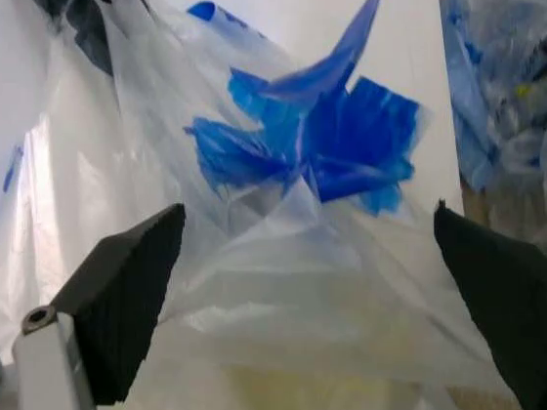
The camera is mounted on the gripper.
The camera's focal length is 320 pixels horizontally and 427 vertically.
Depth check: is the spot at <187, 37> in front of the spot at <494, 178> from the camera's point of view? (Y/N) Y
Compute the depth of the spot at <394, 33> in camera coordinates. Say it as you would aloud. Forty-four centimetres
How far does the camera sit from the spot at <506, 77>? Say it as you would aloud. Seventy-one centimetres
The spot at <539, 204> — depth? Say it as you would aloud. Fifty-nine centimetres
Find the distance between the spot at <4, 28> and the camera. Say it as you would aloud. Nineteen centimetres
From the camera, how far is the spot at <497, 71>? Say it as you would aloud. Seventy-three centimetres
